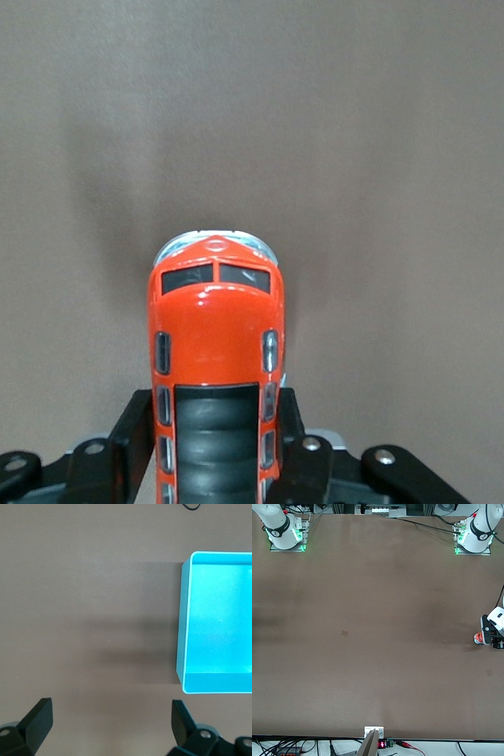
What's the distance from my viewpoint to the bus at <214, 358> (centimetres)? 12.9
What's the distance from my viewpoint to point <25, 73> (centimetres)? 15.3
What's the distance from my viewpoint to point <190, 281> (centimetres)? 13.1
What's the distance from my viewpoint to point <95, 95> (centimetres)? 15.7
